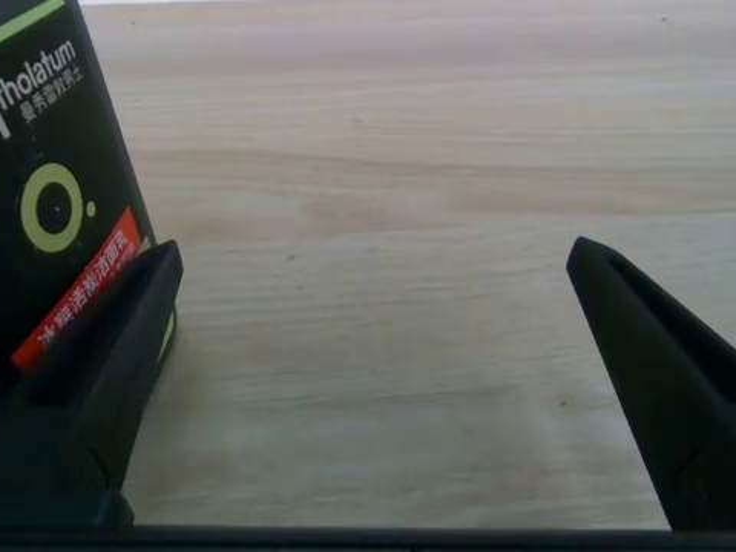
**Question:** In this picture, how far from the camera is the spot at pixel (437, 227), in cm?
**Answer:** Maybe 19.1 centimeters.

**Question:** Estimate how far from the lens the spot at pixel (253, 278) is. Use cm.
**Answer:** Roughly 16.8 centimeters.

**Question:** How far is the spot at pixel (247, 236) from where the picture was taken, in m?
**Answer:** 0.182 meters.

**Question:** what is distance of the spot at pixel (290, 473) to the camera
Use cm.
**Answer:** Depth: 12.4 centimeters.

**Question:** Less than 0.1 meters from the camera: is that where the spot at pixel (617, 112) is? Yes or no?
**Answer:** no

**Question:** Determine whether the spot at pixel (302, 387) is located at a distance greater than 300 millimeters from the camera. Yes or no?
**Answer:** no

